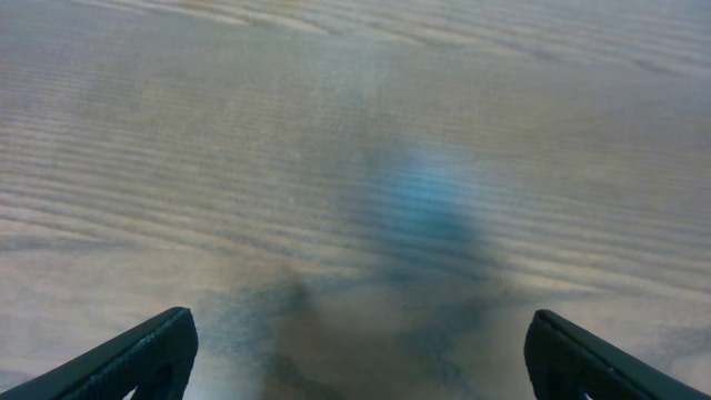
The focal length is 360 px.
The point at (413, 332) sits 17.4 cm from the camera.
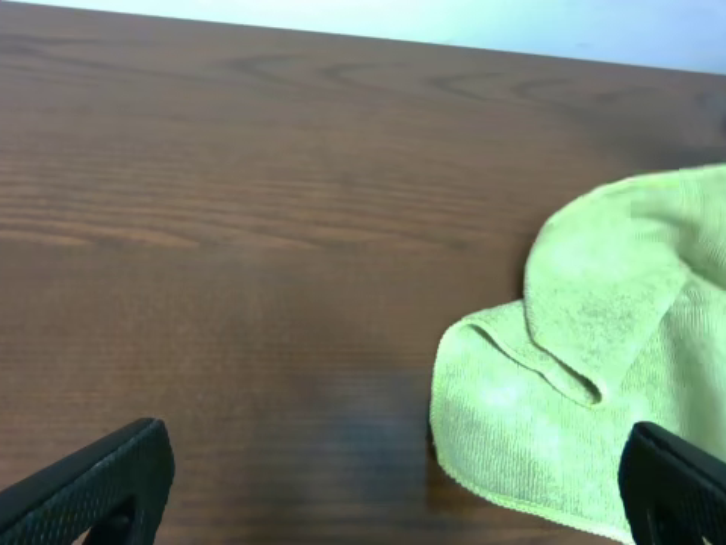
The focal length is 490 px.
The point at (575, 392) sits 25.9 cm from the camera.
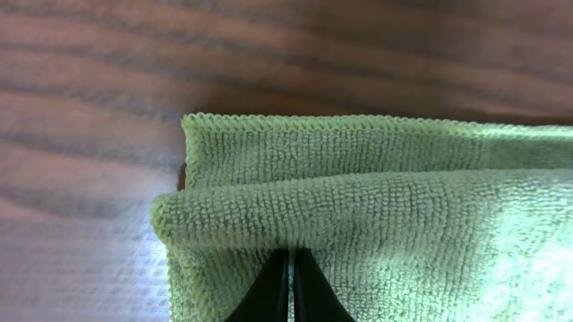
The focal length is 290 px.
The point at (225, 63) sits 8.7 cm from the camera.
